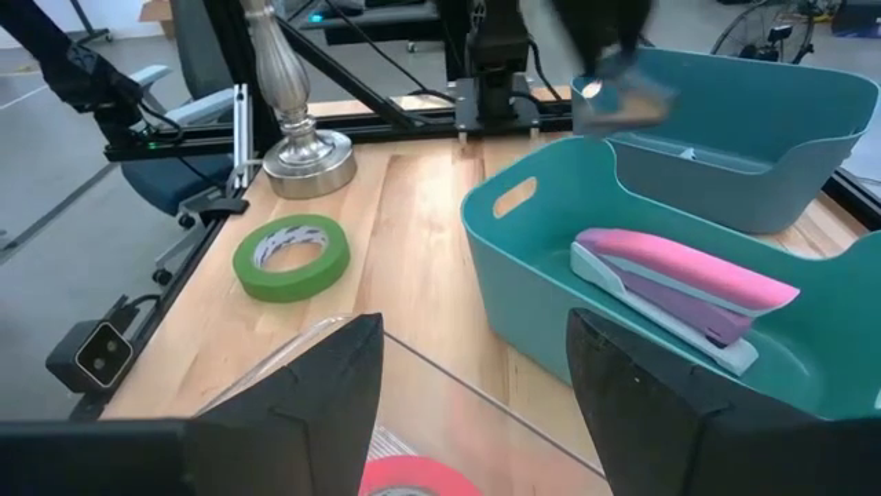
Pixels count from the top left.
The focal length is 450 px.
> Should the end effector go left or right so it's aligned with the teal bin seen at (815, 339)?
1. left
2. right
2
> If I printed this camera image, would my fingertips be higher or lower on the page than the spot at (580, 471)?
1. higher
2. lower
1
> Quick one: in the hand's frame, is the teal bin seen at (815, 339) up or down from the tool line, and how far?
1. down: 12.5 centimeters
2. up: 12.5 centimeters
1
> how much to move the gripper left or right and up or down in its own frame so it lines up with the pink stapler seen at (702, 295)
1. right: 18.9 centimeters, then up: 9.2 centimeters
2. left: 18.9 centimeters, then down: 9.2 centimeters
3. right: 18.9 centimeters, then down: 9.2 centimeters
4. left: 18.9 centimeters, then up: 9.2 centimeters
3
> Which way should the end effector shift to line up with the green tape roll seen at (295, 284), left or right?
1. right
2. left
2
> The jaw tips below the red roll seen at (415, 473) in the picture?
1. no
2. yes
1
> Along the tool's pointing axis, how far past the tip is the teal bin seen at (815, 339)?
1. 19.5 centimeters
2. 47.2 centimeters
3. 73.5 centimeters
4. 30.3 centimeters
1
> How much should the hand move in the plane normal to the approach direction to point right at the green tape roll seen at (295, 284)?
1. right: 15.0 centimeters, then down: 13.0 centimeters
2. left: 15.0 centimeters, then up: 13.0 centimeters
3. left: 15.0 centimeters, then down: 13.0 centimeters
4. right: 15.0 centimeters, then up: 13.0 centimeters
3
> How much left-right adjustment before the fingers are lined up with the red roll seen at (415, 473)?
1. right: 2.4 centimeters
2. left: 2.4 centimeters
2
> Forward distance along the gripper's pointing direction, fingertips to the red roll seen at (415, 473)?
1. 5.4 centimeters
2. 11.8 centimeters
2
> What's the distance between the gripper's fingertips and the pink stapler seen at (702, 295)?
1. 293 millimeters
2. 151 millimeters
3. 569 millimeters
1
